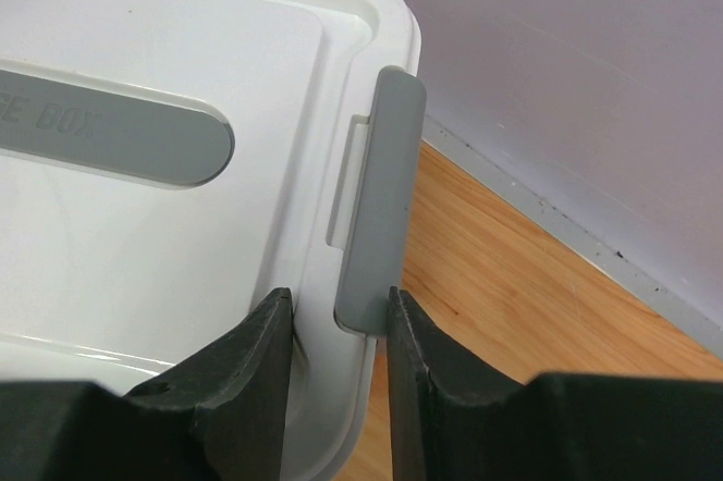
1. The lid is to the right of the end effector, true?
no
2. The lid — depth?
Roughly 17.3 centimeters from the viewpoint.
